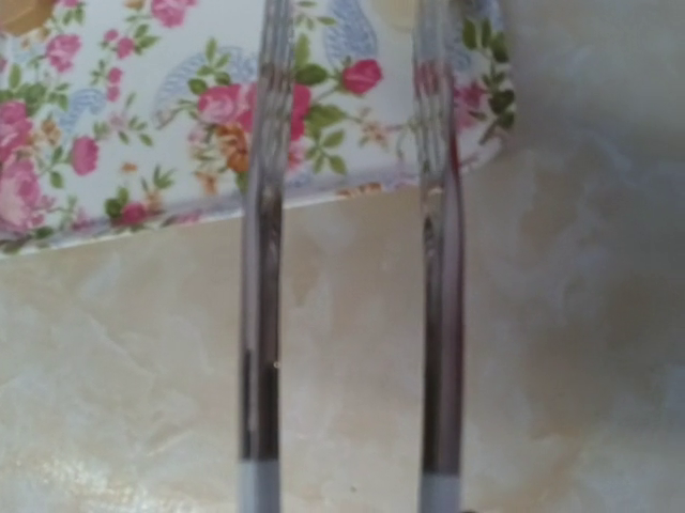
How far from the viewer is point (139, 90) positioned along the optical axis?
0.194 meters

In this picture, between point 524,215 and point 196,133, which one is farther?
point 196,133

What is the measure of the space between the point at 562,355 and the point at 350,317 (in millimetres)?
67

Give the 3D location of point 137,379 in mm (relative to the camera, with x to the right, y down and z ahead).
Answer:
(-72, 44, 188)

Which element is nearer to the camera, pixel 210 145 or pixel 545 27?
pixel 545 27

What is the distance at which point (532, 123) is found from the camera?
16.4 centimetres

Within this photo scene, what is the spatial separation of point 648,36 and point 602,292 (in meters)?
0.086

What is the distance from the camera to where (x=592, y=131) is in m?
0.160

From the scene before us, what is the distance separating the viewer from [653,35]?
0.517 feet

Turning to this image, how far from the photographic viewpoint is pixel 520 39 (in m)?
0.165

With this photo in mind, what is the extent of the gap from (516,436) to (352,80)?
4.93 inches

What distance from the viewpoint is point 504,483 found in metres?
0.158

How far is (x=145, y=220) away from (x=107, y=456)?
0.090 meters

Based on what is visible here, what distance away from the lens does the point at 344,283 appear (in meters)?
0.174

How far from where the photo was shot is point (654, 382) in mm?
151

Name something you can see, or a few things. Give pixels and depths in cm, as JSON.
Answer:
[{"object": "beige marbled tabletop", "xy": [128, 385], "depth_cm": 18.8}, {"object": "flowered tray", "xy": [139, 117], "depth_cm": 19.3}]

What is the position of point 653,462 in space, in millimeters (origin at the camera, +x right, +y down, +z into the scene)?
(97, 63, 149)
